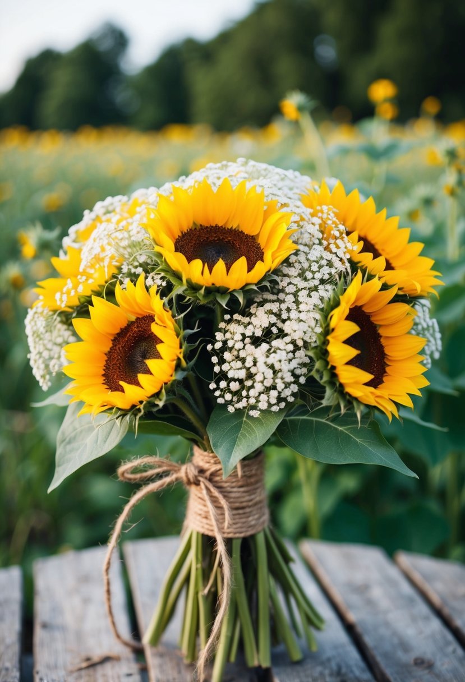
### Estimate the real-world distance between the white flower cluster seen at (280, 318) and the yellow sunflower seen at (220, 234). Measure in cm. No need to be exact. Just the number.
8

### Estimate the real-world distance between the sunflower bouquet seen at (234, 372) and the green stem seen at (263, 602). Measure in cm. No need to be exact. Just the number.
22

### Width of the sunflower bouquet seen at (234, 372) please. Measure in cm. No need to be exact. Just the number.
29

